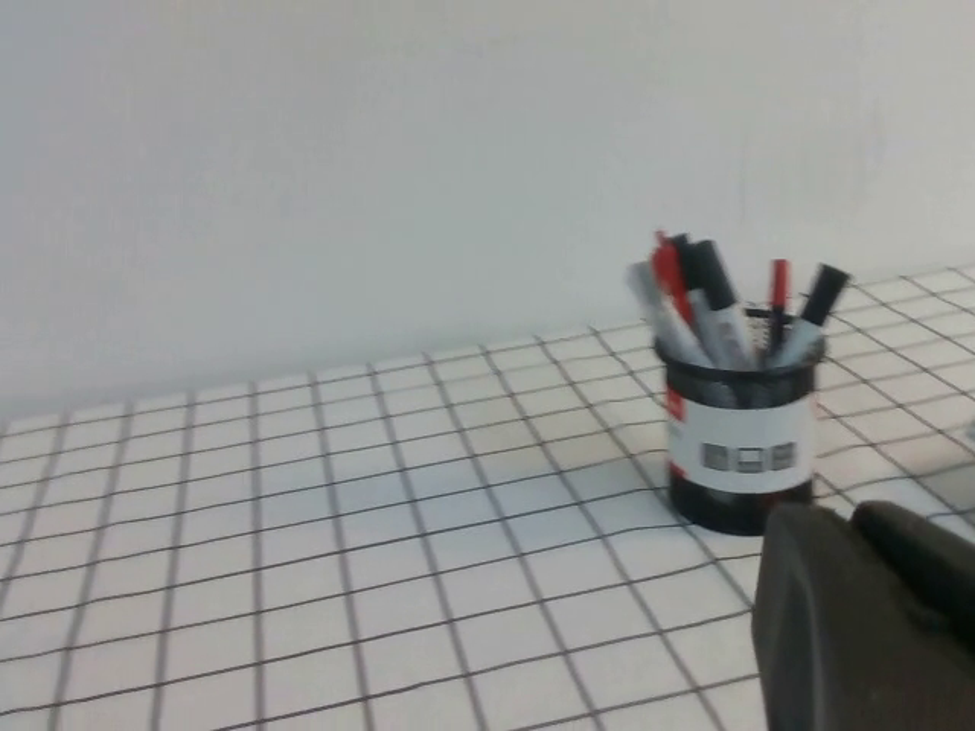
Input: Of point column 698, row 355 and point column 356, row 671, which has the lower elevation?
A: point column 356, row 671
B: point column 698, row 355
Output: A
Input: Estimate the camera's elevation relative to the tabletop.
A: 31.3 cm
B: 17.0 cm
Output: A
